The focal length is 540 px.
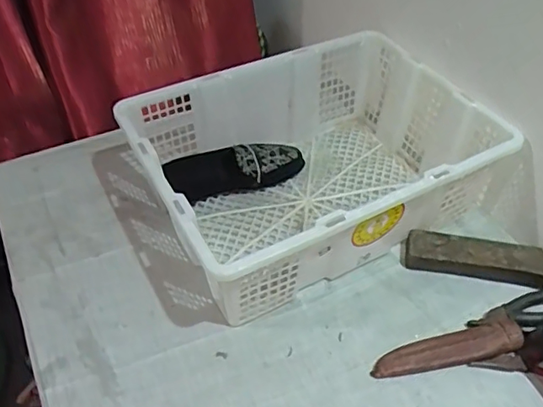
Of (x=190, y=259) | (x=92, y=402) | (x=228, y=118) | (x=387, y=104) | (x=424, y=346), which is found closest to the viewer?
(x=92, y=402)

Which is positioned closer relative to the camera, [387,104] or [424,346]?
[424,346]

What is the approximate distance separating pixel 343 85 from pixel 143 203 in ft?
1.320

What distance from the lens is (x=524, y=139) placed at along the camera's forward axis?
2.417 feet

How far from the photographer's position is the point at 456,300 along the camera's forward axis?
2.403ft

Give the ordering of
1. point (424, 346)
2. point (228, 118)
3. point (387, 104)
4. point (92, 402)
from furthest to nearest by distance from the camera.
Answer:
point (387, 104) → point (228, 118) → point (424, 346) → point (92, 402)

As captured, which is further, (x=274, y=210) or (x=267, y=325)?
(x=274, y=210)

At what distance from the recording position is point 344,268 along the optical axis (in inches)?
29.96

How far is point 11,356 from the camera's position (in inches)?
52.65

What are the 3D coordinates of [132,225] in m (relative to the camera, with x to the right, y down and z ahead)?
(-0.208, 0.033, 0.816)

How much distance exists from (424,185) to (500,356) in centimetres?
23.7

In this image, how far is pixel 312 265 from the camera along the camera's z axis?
0.735 meters

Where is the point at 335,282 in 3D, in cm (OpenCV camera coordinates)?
(9.0, 11.1, 76.3)

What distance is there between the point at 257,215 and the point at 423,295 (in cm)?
26.9

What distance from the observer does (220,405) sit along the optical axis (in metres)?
0.630

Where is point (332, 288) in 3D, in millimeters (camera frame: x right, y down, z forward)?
(84, 118, 758)

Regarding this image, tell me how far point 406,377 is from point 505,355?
0.133 metres

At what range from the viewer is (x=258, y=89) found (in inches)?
33.78

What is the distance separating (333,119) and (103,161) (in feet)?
1.364

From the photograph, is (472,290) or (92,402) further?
(472,290)

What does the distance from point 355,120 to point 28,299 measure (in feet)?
2.093

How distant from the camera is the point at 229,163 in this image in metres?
0.846

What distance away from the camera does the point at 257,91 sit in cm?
85.9
